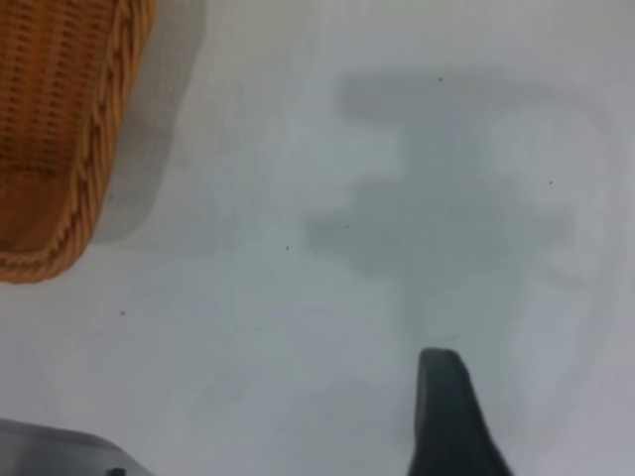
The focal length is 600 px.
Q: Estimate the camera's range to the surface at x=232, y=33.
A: 34.0 cm
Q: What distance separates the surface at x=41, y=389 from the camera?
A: 38.4 cm
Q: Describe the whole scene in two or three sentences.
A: A pale, mostly bare surface with a few small dark specks fills most of the view, and a soft shadow falls across its right side. Part of a brown woven basket is visible at the upper left. A dark finger-like part reaches in from the bottom edge, and a smooth grey, rounded shape shows in the bottom left corner.
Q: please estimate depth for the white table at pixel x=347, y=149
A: 35.4 cm
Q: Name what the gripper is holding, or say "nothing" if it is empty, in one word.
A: Nothing
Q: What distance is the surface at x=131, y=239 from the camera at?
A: 36.4 cm
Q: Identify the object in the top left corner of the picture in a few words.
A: A brown woven basket
